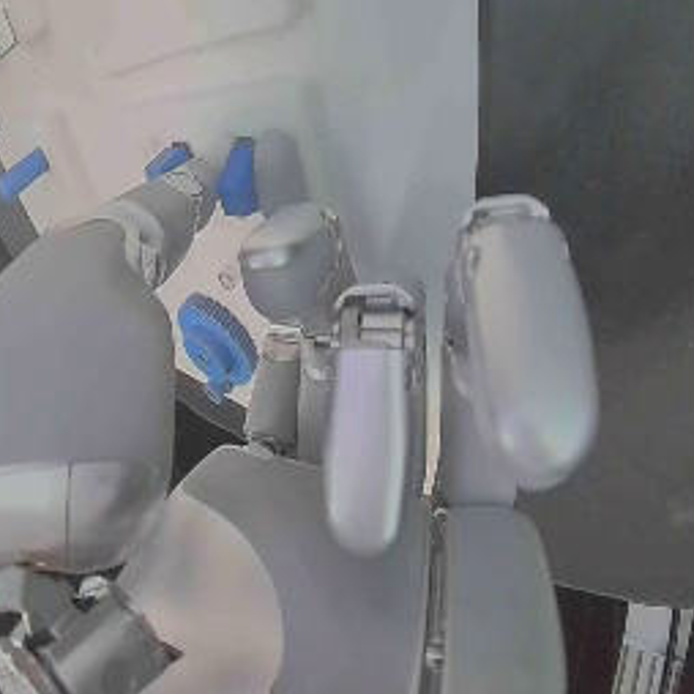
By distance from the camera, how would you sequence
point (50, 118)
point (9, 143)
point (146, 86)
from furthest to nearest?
point (9, 143)
point (50, 118)
point (146, 86)

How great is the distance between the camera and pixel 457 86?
89mm

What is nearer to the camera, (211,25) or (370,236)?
(211,25)

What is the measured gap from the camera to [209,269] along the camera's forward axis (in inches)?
7.23

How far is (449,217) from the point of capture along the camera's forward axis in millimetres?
115

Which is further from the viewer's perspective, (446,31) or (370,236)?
(370,236)

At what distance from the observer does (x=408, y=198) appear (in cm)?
11.7

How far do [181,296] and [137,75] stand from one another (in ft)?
0.371

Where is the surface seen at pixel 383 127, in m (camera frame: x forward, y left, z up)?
(0.103, -0.013, 0.051)

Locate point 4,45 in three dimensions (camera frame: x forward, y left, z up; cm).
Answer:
(11.5, 18.9, 13.2)

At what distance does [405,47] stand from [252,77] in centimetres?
5.2

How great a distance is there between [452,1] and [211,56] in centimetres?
8.2

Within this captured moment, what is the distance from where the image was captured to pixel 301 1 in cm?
8.5

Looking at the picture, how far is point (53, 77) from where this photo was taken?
0.144 meters

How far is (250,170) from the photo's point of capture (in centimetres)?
11.6

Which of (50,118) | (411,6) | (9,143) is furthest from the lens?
(9,143)

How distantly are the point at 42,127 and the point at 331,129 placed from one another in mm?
220

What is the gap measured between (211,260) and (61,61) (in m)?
0.129

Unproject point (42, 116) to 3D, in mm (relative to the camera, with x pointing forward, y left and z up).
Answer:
(168, 200, 119)

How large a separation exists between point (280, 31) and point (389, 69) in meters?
0.035

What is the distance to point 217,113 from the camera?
4.74 inches

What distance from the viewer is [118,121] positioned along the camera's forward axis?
14.4 centimetres

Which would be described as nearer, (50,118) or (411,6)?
(411,6)
